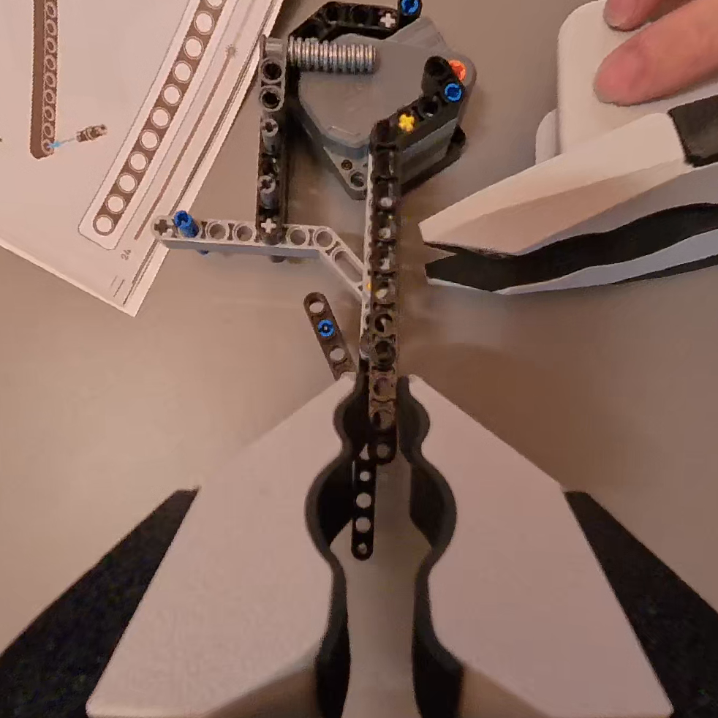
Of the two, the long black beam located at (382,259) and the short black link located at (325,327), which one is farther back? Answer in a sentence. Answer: The short black link is deeper.
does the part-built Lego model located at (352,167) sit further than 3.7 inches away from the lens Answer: Yes
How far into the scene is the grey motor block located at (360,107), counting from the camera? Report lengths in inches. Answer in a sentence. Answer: I'd say 7.1 inches.
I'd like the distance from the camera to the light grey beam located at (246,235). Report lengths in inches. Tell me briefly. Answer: Somewhere near 7.5 inches.
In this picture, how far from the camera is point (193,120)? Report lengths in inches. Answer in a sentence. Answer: Its depth is about 8.5 inches.
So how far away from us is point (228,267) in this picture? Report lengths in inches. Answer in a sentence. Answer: Its depth is about 8.6 inches.
